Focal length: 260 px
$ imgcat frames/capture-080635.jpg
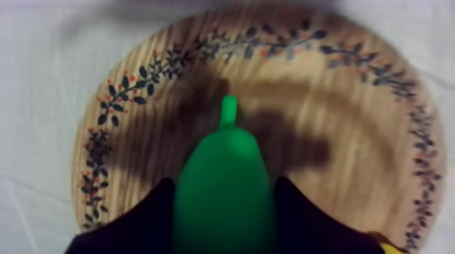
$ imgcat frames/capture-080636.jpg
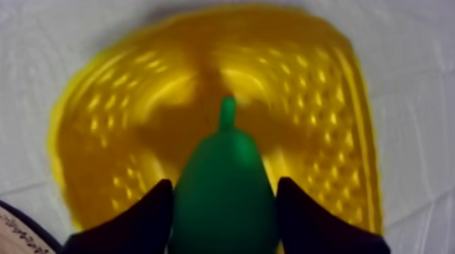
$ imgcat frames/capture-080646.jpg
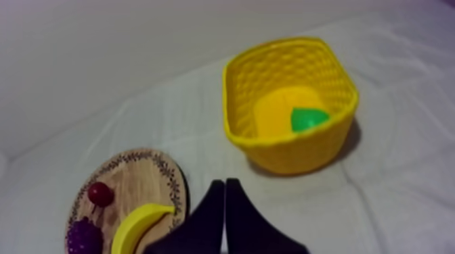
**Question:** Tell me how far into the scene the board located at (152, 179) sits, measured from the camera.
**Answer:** Approximately 461 mm

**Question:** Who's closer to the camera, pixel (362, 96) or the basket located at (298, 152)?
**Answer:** The basket located at (298, 152)

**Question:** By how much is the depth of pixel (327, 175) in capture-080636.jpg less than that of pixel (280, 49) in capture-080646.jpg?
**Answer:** 248 mm

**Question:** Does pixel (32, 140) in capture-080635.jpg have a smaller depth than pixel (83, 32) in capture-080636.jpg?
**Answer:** Yep

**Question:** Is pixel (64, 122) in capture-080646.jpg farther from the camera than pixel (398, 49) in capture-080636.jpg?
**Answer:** Yep

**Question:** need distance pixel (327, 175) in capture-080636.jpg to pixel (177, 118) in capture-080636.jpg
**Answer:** Approximately 131 mm

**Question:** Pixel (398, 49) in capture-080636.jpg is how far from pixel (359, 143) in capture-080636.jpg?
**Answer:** Approximately 161 mm

